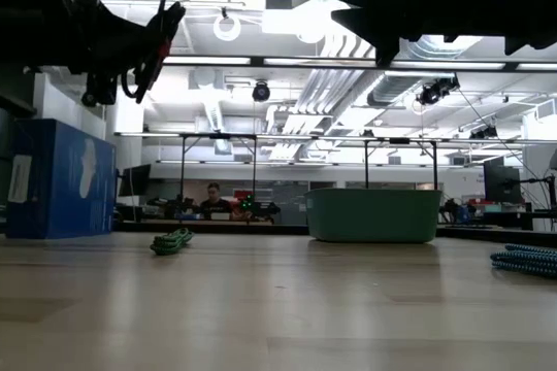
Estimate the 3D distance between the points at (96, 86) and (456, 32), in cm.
43.2
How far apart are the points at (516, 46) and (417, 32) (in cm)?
10.7
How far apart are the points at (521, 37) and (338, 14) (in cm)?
19.8
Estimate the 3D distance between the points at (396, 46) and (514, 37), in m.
0.122
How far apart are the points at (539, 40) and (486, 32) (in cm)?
7.3
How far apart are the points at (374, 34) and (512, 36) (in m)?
0.149
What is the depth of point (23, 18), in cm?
33.2
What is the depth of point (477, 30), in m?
0.379
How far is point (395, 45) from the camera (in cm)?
44.0
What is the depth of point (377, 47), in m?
0.428
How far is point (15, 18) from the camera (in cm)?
33.1
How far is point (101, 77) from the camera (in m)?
0.429
